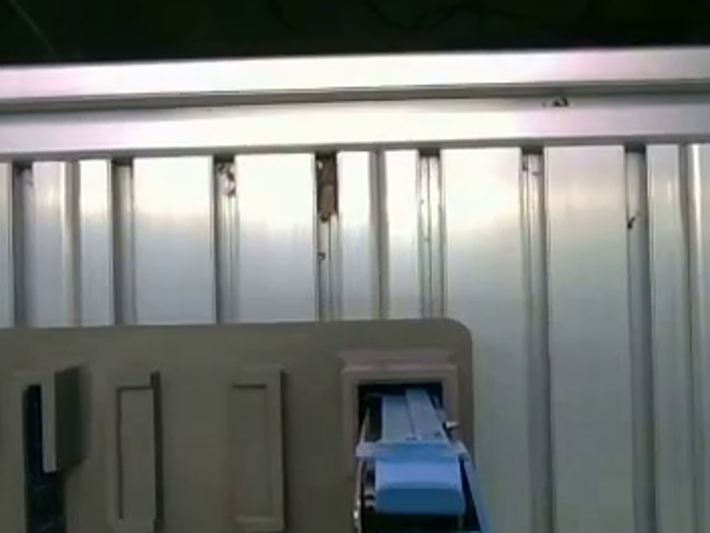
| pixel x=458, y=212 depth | 31.1 cm. |
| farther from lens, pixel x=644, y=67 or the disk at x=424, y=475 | Pixel x=644, y=67. |
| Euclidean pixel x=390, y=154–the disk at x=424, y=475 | 18.3 cm. |
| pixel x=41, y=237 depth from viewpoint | 31.5 cm. |
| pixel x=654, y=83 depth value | 30.8 cm. |
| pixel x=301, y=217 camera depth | 31.2 cm. |
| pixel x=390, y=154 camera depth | 31.2 cm. |
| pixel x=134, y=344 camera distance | 30.4 cm. |
